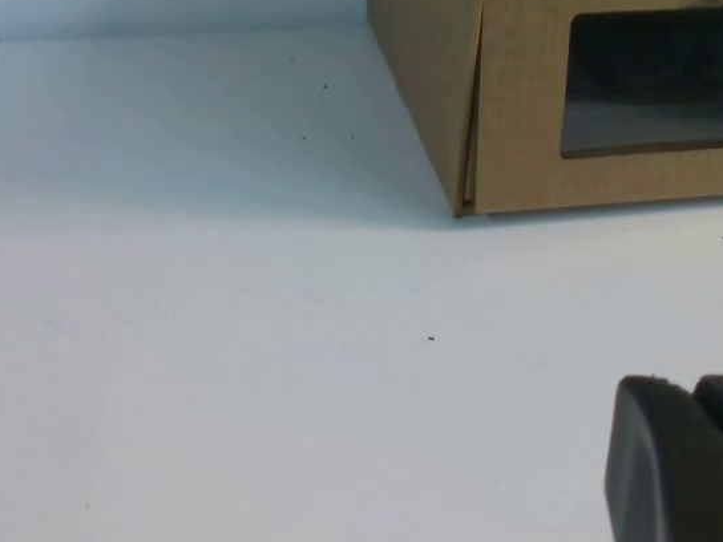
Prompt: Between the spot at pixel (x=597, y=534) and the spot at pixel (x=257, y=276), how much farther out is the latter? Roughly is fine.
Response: 12 cm farther.

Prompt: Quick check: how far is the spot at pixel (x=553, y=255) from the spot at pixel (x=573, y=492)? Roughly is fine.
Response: It comes to 15 cm.

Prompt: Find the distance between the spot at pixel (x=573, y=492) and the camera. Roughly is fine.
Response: Looks like 29 cm.

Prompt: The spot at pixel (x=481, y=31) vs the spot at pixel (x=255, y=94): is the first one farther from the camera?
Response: No.

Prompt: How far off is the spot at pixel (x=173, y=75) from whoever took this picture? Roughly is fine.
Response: Somewhere near 60 cm.

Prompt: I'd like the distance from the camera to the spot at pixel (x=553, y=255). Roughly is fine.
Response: About 41 cm from the camera.

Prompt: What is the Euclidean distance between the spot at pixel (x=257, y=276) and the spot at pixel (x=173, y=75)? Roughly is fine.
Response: 27 cm

